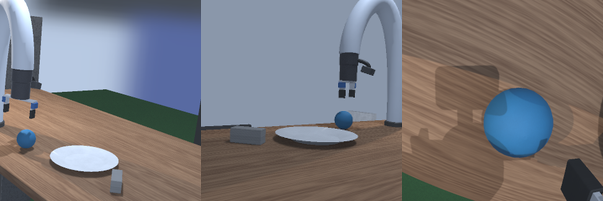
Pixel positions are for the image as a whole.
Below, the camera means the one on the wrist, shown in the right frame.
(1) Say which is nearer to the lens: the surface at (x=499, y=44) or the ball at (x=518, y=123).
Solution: The ball at (x=518, y=123) is the nearer one.
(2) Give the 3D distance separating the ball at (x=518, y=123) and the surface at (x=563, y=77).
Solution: They're about 9.3 cm apart.
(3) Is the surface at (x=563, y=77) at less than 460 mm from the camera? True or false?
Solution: True
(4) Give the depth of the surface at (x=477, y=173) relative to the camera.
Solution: Roughly 23.0 cm from the viewpoint.
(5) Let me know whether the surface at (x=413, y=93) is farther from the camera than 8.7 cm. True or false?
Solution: True
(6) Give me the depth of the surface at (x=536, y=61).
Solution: It's roughly 20.1 cm from the lens.
